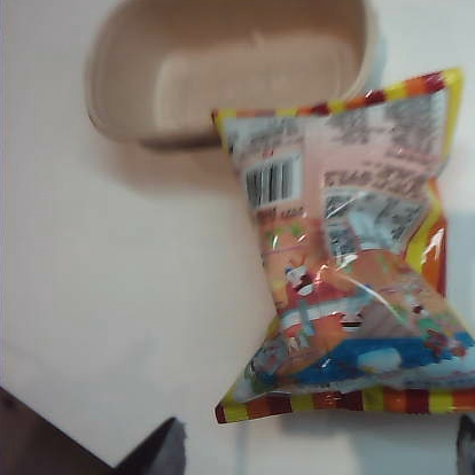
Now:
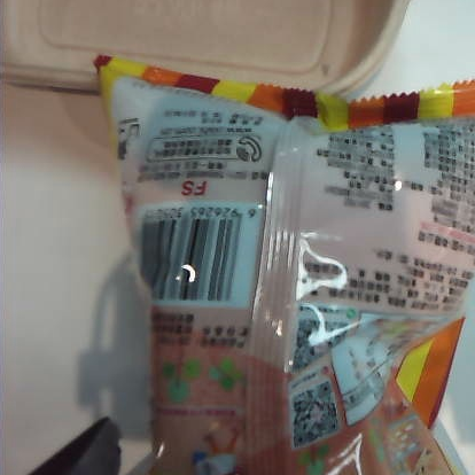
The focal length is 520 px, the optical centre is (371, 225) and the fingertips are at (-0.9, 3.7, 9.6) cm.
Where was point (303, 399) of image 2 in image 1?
[334, 233]
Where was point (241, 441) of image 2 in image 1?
[307, 258]
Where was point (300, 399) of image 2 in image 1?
[332, 233]
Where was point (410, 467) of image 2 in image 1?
[414, 294]
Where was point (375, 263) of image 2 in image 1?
[362, 167]
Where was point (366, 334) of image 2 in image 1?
[363, 203]
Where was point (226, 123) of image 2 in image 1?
[280, 123]
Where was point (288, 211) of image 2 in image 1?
[313, 152]
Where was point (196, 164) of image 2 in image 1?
[267, 144]
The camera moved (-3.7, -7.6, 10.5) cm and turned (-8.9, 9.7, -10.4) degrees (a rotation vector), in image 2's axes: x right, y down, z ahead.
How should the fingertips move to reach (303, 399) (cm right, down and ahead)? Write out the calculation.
Match in image 1: (334, 233)
Lens distortion: small
Without the rotation = (334, 233) rotated by (8.9, -9.7, 10.4) degrees = (250, 136)
Shift in y = 136 - 399 = -263 px
Pixels from centre = 136 - 225 = -89 px
Depth = (focal length * move down - pixels from centre * move ahead) / shift = (520 * (-7.6) - (-89) * 10.5) / (-263) = (-3952 - (-934.5)) / (-263) = -3017.5 / (-263) = 11.5 cm
Right of the camera = (x - centre x) * depth / focal length = (303 - 371) * 11.5 / 520 = -1.5 cm
Down from the camera = (y - centre y) * depth / focal length = (399 - 225) * 11.5 / 520 = 3.8 cm
From the fingertips = (right, down, depth) - fingertips = (-1.5, 3.8, 11.5) - (-0.9, 3.7, 9.6) = (-0.6, 0.1, 1.9) cm
Between the fingers? no
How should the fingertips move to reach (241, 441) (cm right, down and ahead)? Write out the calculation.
Match in image 1: (307, 258)
Lens distortion: small
Without the rotation = (307, 258) rotated by (8.9, -9.7, 10.4) degrees = (217, 156)
Shift in y = 156 - 441 = -285 px
Pixels from centre = 156 - 225 = -69 px
Depth = (focal length * move down - pixels from centre * move ahead) / shift = (520 * (-7.6) - (-69) * 10.5) / (-285) = (-3952 - (-724.5)) / (-285) = -3227.5 / (-285) = 11.3 cm
Right of the camera = (x - centre x) * depth / focal length = (241 - 371) * 11.3 / 520 = -2.8 cm
Down from the camera = (y - centre y) * depth / focal length = (441 - 225) * 11.3 / 520 = 4.7 cm
From the fingertips = (right, down, depth) - fingertips = (-2.8, 4.7, 11.3) - (-0.9, 3.7, 9.6) = (-1.9, 1.0, 1.7) cm
Between the fingers? maybe
